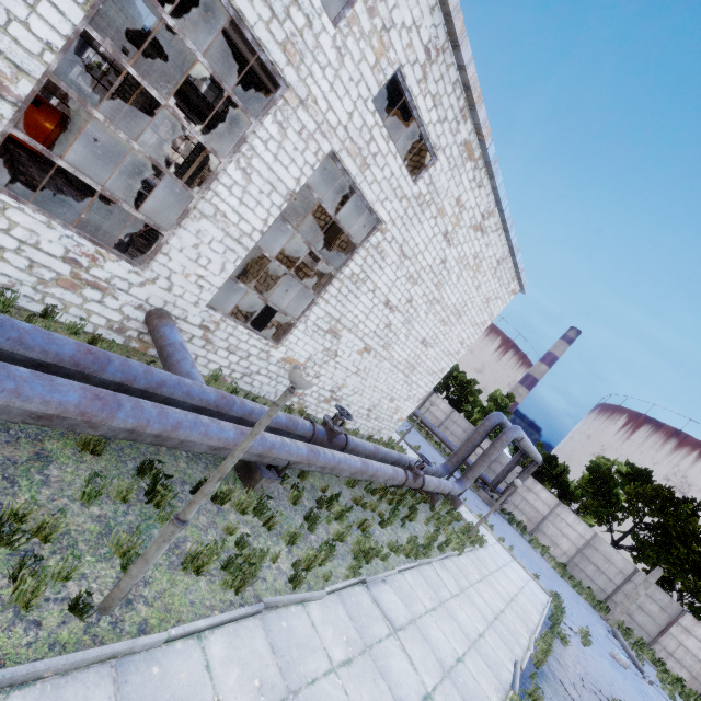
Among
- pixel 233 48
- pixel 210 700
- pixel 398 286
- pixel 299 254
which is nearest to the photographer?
pixel 210 700

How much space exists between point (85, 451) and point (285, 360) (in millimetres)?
6903

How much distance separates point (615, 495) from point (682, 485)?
205ft

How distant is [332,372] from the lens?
1355 cm

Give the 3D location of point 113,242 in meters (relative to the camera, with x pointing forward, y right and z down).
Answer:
(9.18, -6.21, -2.83)

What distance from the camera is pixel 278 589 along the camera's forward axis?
5.62m

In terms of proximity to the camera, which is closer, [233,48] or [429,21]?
[429,21]

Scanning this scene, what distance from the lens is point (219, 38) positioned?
1908cm

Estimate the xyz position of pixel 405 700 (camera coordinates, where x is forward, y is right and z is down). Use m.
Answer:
(5.59, 0.88, 5.59)

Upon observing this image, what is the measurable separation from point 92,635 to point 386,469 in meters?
8.04

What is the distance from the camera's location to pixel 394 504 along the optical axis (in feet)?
41.2

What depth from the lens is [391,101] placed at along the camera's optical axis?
1339cm

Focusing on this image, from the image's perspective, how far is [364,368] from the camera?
1457 cm

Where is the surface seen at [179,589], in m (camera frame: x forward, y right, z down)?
(4.48, -2.19, 3.06)

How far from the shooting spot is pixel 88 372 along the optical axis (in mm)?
4949

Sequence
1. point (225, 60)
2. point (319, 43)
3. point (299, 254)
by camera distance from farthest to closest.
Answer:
point (225, 60) > point (299, 254) > point (319, 43)

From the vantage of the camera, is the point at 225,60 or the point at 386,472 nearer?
the point at 386,472

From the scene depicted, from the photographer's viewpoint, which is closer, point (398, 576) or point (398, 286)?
point (398, 576)

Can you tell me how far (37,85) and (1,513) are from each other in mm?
6368

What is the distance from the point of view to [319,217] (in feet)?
46.6

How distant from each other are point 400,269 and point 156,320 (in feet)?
26.3

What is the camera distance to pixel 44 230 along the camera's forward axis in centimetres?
649

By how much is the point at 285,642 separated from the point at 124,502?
3.00m
